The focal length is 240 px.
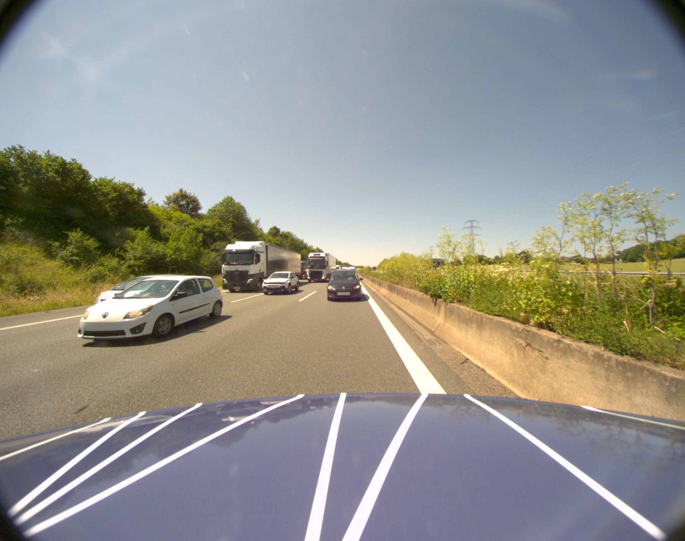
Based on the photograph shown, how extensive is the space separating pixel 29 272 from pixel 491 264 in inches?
953

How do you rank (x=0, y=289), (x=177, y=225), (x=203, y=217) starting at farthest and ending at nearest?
(x=203, y=217)
(x=177, y=225)
(x=0, y=289)

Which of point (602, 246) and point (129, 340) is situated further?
point (129, 340)

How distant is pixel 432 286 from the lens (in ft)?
20.3

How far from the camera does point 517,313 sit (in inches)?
127

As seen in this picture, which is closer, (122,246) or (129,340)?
(129,340)

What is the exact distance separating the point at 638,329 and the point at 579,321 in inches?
22.4

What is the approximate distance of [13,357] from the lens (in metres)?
5.02

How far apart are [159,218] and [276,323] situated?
31.5 meters

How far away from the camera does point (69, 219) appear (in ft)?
67.2

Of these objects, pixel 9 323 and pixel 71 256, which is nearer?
pixel 9 323

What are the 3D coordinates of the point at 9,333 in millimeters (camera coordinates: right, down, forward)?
(-9770, 1771, 7030)

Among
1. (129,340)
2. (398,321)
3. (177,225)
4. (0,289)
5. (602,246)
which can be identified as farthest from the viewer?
(177,225)

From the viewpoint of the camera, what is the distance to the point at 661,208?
2464mm

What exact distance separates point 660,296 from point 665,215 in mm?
821

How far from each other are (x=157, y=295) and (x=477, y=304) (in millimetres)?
8657

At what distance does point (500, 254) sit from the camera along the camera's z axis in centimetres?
594

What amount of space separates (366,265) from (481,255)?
41719 mm

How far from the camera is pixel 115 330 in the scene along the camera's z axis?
200 inches

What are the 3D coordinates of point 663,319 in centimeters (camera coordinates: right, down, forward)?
(348, 50, 262)

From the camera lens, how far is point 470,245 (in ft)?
18.0

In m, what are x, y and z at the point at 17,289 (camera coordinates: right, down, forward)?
(-16.46, 0.84, 12.14)

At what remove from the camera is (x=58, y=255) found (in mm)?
17685
